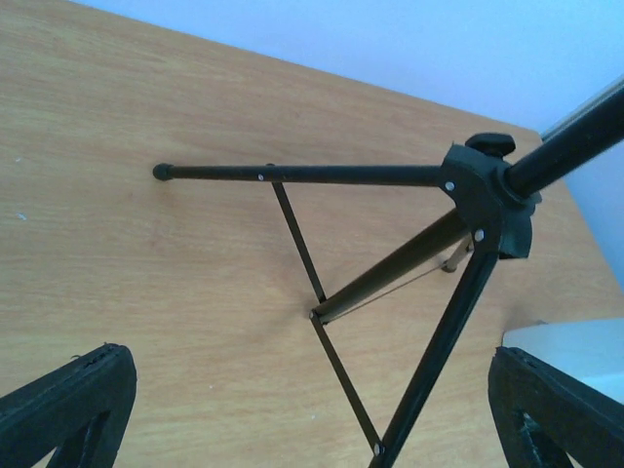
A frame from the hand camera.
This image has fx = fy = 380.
Operator: Is pixel (464, 87) less than 1 m away from where the picture was taken? Return a boolean.
Robot: true
Operator: Checking: how far is pixel (134, 76) from pixel (442, 433)? [meters] Just the number.
Robot: 0.533
Operator: Roughly how much farther back than pixel (584, 133) is pixel (442, 433)? [meters] Just the number.
Robot: 0.238
Operator: Estimate how far from the lens pixel (534, 283) is. [meters] Just the number.
Robot: 0.586
Operator: What distance is pixel (122, 31) from the camera at? [meters] Just the number.
Robot: 0.476
Operator: How far would I have to move to get from pixel (122, 31) to pixel (327, 451) in a straight line? [meters] Just the number.
Robot: 0.534
Operator: Quick one: depth of pixel (134, 76)? [meters] Just the number.
Robot: 0.452
Operator: Work out how far pixel (534, 283) is from pixel (584, 133). [meters] Just the number.
Robot: 0.497
